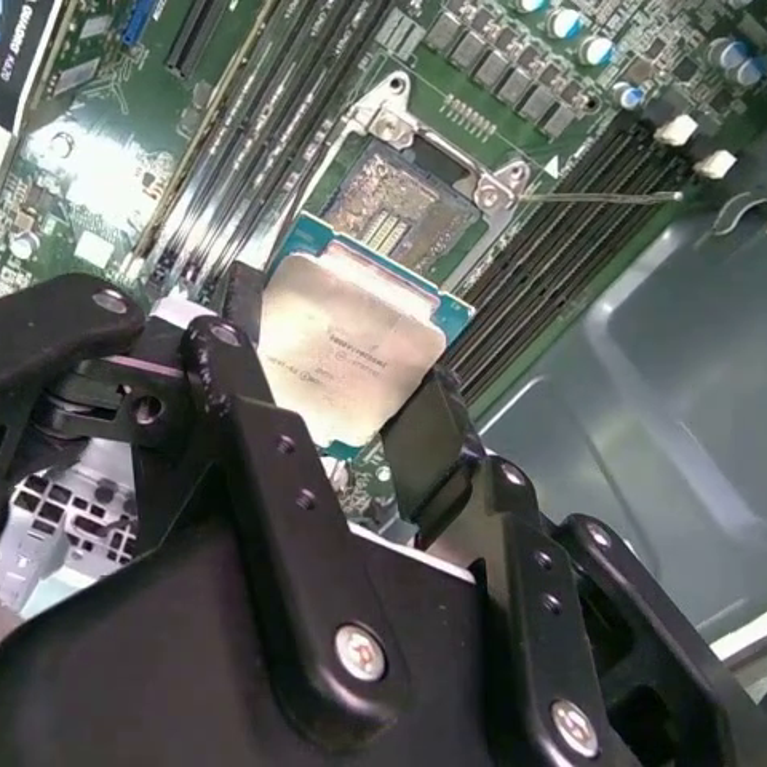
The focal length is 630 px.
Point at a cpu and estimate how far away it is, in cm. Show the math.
Position in the image: (347, 344)
Edges: (262, 296), (414, 387)
Apparent span = sqrt((414 - 262)**2 + (387 - 296)**2) = 177 px
Actual span ~ 4.1 cm
Depth = focal length * actual span / apparent span = 630 * 4.1 / 177 = 14.6 cm
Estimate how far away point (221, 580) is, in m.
0.071
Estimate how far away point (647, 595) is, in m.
0.100
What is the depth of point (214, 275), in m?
0.262
